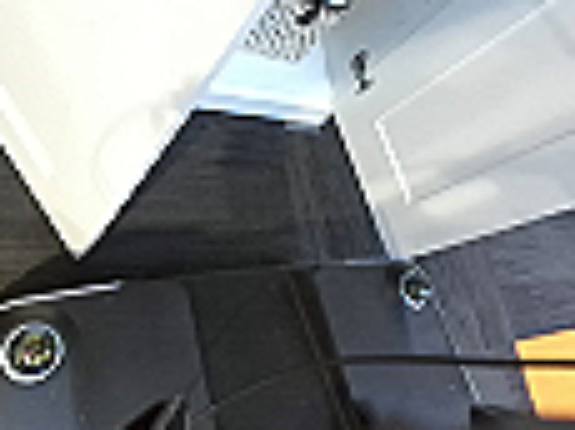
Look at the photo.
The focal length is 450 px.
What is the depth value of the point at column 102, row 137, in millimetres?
About 425 millimetres.
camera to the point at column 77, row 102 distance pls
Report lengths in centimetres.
Its depth is about 42.6 centimetres.
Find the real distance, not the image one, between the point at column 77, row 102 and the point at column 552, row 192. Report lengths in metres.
Best guess: 0.694 metres.
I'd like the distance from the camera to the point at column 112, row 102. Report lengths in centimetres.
Looks like 38.2 centimetres.
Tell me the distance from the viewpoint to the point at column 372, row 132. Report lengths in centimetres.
Maybe 101.2 centimetres.
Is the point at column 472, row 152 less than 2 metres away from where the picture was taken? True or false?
True.
